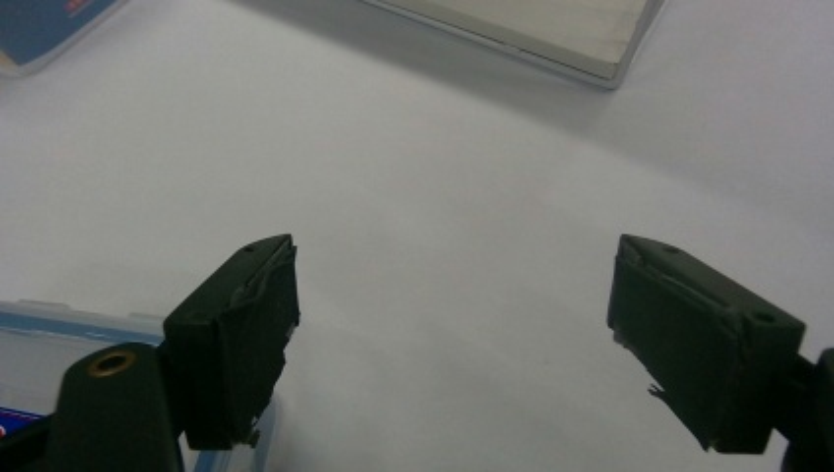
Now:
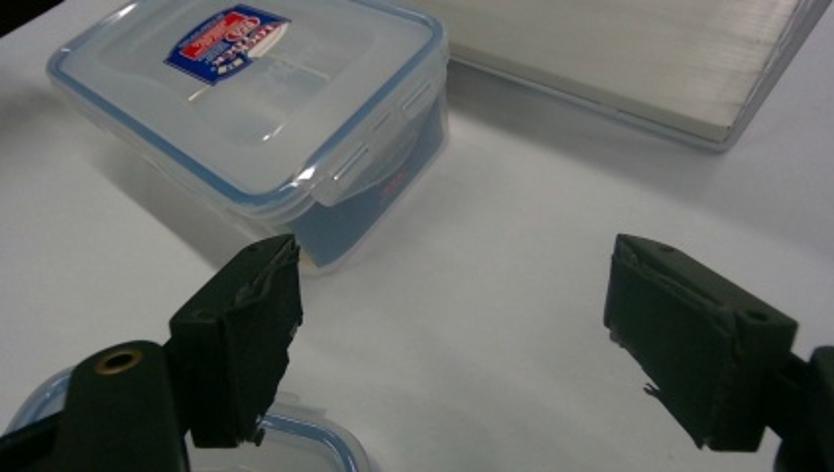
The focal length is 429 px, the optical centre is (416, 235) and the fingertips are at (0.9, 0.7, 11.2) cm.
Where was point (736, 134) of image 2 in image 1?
[623, 71]
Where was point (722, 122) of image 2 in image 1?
[610, 59]
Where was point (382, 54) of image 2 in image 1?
out of view
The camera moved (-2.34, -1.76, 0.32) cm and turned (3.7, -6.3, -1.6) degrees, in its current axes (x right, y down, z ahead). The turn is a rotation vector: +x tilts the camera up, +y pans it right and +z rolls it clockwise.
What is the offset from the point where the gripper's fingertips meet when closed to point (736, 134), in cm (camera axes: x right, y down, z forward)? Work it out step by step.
Match in image 1: (623, 71)
Lens distortion: small
Without the rotation = (623, 71) rotated by (-3.7, 6.3, 1.6) degrees = (683, 100)
Shift in x = 683 - 736 = -53 px
Pixels from centre = 683 - 416 = 267 px
Depth = (focal length · move right - pixels from centre · move ahead) / shift = (429 · (-2.34) - 267 · 0.32) / (-53) = (-1003.86 - 85.44) / (-53) = -1089.3 / (-53) = 20.6 cm
Right of the camera ≈ 15.6 cm
Down from the camera ≈ -4.9 cm
From the fingertips = (right, down, depth) - fingertips = (15.6, -4.9, 20.6) - (0.9, 0.7, 11.2) = (14.7, -5.6, 9.4) cm
Would closing now pinch that exact spot? no
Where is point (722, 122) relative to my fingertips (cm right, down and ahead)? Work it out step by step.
Match in image 1: (610, 59)
Lens distortion: small
Without the rotation = (610, 59) rotated by (-3.7, 6.3, 1.6) degrees = (669, 88)
Shift in x = 669 - 722 = -53 px
Pixels from centre = 669 - 416 = 253 px
Depth = (focal length · move right - pixels from centre · move ahead) / shift = (429 · (-2.34) - 253 · 0.32) / (-53) = (-1003.86 - 80.96) / (-53) = -1084.82 / (-53) = 20.5 cm
Right of the camera ≈ 14.8 cm
Down from the camera ≈ -5.4 cm
From the fingertips = (right, down, depth) - fingertips = (14.8, -5.4, 20.5) - (0.9, 0.7, 11.2) = (13.9, -6.1, 9.3) cm
Would closing now pinch that exact spot? no
